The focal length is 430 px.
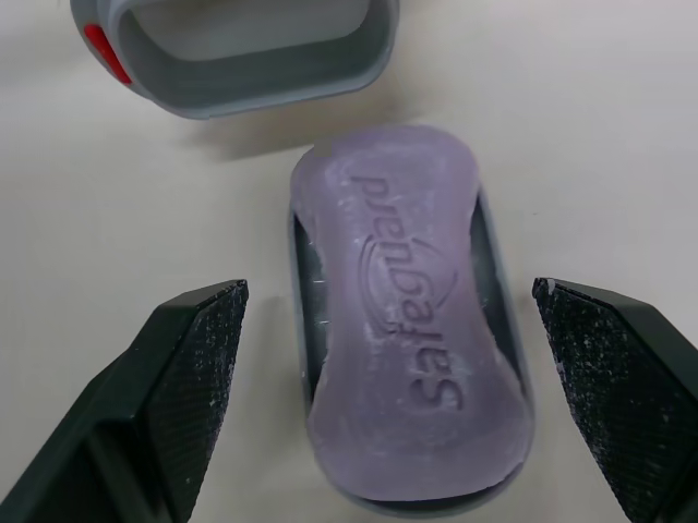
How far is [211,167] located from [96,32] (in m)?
0.05

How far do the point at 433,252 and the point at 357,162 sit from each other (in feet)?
0.09

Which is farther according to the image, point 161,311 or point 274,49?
point 274,49

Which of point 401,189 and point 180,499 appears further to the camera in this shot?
point 401,189

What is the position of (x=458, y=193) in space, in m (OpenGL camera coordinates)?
(0.025, 0.016, -0.098)

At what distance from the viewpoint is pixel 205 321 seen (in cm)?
7.6

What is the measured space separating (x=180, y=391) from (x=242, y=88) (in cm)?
7.6

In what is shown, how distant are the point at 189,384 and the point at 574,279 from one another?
0.320 ft

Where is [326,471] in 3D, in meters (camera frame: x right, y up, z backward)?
(-0.005, -0.043, -0.087)

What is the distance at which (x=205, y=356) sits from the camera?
0.07m

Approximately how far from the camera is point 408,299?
0.284 ft

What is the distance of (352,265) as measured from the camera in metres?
0.09

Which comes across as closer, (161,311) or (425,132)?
(161,311)

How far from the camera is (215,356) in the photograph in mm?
80

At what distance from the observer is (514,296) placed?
112 mm

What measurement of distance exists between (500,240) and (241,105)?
7.7 cm

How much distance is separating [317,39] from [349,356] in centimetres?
8.0

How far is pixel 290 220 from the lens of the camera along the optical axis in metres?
0.12

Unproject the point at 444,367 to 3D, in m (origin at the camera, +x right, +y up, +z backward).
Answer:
(0.019, -0.021, -0.084)

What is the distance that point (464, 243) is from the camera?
0.10m

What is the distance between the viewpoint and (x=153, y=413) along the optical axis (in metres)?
0.06
